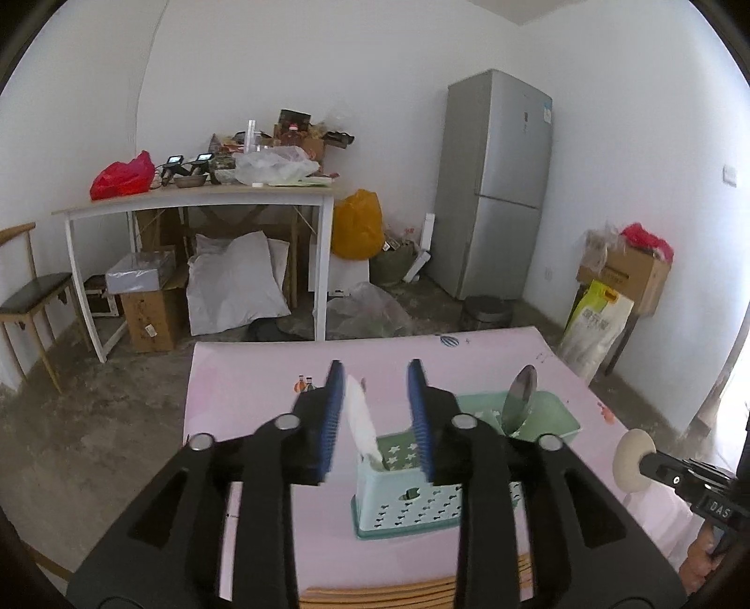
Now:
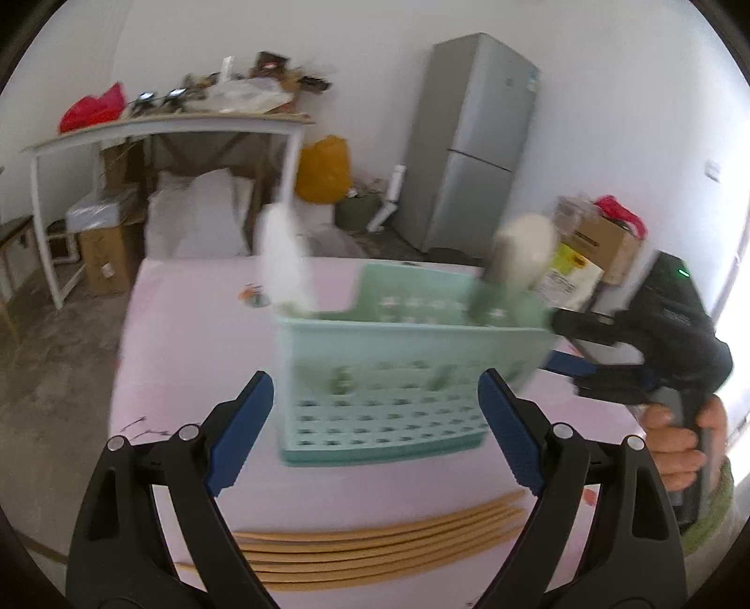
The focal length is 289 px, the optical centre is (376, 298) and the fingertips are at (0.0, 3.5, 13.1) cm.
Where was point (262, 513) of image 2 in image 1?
[339, 573]
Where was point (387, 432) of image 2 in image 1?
[441, 512]
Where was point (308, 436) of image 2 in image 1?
[380, 522]
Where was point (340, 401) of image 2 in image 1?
[407, 502]
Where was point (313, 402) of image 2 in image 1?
[387, 505]
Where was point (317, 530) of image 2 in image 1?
[382, 583]
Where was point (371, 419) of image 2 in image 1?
[430, 508]
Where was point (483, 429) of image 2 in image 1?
[517, 498]
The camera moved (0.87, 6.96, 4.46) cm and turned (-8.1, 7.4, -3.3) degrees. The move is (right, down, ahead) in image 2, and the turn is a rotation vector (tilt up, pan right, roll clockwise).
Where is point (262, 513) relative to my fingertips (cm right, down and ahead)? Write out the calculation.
In image 1: (339, 573)
Lens distortion: too large to triangulate
Depth ~ 14.0 cm
Right of the camera ~ -7.6 cm
Down from the camera ~ 14.3 cm
Offset = (right, down, depth) - fingertips = (-7.6, 14.3, 14.0) - (0.0, 3.5, 13.1) = (-7.6, 10.8, 0.9) cm
Between the fingers? no
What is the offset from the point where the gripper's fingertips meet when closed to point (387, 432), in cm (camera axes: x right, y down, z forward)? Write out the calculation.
In image 1: (441, 512)
Lens distortion: too large to triangulate
Depth ~ 17.2 cm
Right of the camera ~ 0.7 cm
Down from the camera ~ 8.7 cm
Offset = (right, down, depth) - fingertips = (0.7, 8.7, 17.2) - (0.0, 3.5, 13.1) = (0.7, 5.2, 4.1) cm
Between the fingers? no
